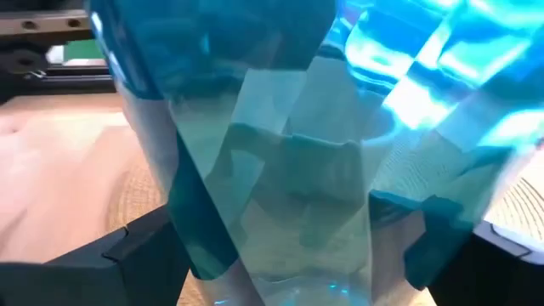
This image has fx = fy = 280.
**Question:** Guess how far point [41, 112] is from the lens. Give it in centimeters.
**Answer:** 35.7 cm

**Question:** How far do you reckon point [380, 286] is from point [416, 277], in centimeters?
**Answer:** 1.1 cm

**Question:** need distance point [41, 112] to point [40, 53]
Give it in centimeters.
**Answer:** 24.0 cm

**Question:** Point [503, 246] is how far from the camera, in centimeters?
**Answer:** 6.3 cm

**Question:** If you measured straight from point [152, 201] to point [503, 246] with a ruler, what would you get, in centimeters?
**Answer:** 22.7 cm

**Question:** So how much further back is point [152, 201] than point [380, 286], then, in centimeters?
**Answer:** 15.1 cm

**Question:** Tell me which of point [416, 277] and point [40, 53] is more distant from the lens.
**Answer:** point [40, 53]

